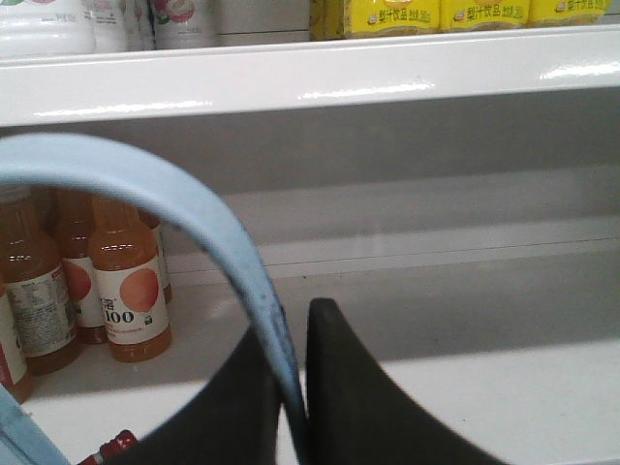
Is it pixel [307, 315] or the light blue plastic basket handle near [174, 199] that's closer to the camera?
I'd say the light blue plastic basket handle near [174, 199].

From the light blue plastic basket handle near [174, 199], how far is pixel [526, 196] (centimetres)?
65.8 centimetres or so.

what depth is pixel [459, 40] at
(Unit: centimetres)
I'd estimate 24.5 centimetres.

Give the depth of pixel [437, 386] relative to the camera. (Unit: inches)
It's 17.0 inches away.

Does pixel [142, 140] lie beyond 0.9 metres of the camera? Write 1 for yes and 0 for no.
0

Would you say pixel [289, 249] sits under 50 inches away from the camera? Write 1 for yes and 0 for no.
1

